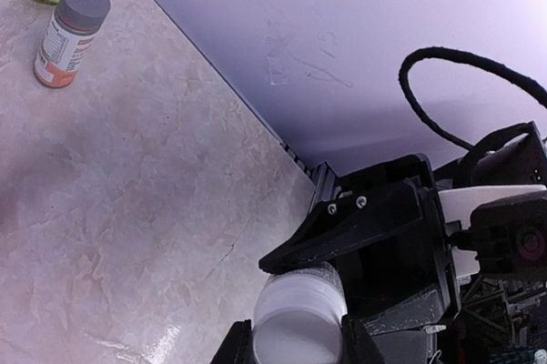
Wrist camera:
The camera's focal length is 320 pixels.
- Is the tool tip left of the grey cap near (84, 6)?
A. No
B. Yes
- A. No
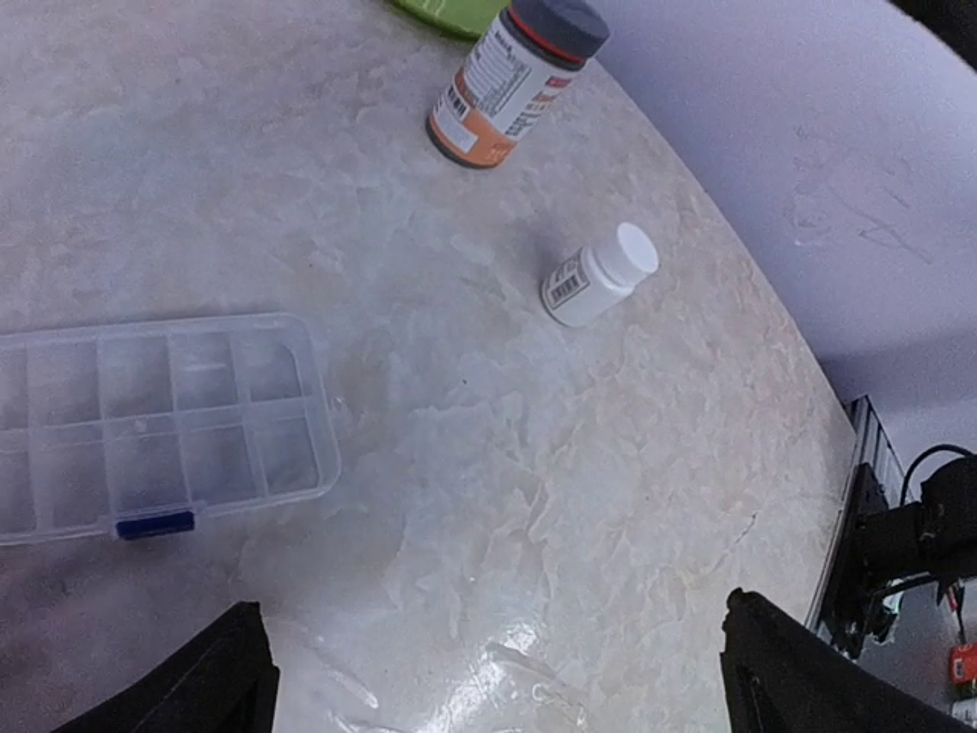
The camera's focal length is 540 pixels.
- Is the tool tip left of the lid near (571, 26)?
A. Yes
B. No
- A. Yes
